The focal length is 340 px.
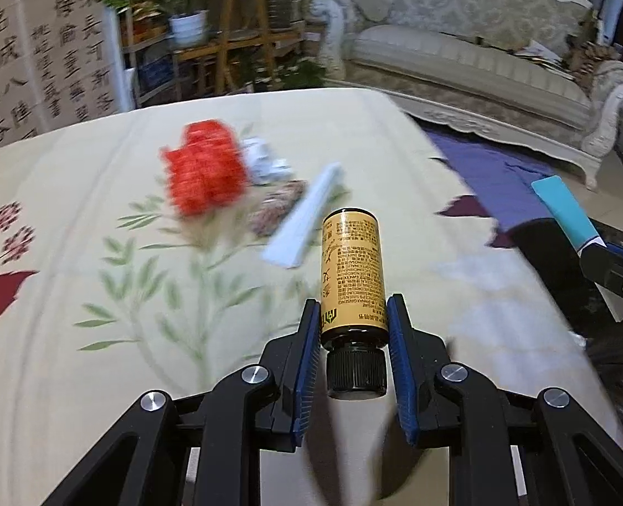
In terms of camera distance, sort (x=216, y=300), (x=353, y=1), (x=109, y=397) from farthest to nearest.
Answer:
(x=353, y=1), (x=216, y=300), (x=109, y=397)

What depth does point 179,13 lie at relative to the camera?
3.434ft

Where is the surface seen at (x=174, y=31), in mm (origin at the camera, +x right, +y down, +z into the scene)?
(-570, -842, 1051)

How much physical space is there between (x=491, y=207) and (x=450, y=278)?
3.902ft

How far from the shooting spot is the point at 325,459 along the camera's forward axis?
13.2 centimetres

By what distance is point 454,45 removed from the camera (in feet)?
4.281

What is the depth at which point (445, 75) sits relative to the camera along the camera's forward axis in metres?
1.344

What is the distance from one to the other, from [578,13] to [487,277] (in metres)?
2.346

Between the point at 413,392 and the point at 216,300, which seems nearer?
the point at 413,392

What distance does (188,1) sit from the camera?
1023mm

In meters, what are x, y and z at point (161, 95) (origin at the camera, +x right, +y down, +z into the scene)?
(-0.747, -0.732, 1.400)

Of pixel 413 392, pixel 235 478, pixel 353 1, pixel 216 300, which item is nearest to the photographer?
pixel 235 478

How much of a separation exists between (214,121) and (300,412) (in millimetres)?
230

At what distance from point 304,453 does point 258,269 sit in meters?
0.112

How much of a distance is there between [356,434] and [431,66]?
5.348 ft

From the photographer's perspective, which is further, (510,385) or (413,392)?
(510,385)

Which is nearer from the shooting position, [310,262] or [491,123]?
[310,262]

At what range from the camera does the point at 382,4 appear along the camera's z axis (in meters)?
1.659

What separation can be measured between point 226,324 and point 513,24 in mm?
2273

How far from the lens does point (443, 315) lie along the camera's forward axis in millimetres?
183

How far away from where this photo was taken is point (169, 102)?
146.2cm

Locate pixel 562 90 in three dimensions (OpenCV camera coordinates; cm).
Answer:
(115.9, -75.0, 112.8)

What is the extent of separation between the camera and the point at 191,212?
0.235 meters
